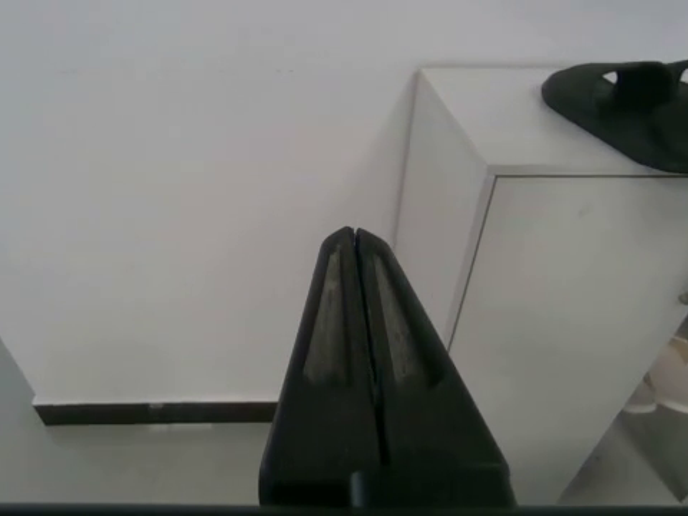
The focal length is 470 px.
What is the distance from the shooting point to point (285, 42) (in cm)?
51.1

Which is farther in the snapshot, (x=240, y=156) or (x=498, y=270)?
(x=240, y=156)

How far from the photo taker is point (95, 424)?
899 mm

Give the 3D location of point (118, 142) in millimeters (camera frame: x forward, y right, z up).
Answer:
(559, -277, 142)

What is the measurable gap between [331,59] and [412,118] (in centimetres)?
12.3

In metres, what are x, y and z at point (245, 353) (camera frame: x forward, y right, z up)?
(0.822, -0.175, -0.169)

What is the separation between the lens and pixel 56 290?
68.9 cm

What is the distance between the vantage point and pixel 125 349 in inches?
30.98

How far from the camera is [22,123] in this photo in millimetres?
531

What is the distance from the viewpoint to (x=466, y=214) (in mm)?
400

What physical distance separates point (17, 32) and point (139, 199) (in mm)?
223

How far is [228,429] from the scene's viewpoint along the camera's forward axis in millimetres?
919

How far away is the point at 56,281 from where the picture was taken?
0.679 m

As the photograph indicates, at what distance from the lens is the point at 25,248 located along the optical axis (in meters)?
0.637

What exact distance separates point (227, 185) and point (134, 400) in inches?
20.45

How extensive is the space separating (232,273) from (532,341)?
426mm

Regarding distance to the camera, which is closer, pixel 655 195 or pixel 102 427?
pixel 655 195

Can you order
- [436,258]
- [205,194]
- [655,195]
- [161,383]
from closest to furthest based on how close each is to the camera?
1. [655,195]
2. [436,258]
3. [205,194]
4. [161,383]

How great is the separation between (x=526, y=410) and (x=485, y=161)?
342 millimetres

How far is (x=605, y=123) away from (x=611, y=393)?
0.319m

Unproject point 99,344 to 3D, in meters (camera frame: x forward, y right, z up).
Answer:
(0.773, -0.418, -0.148)

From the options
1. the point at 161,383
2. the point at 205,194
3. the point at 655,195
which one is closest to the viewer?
the point at 655,195

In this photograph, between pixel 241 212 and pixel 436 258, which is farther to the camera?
pixel 241 212
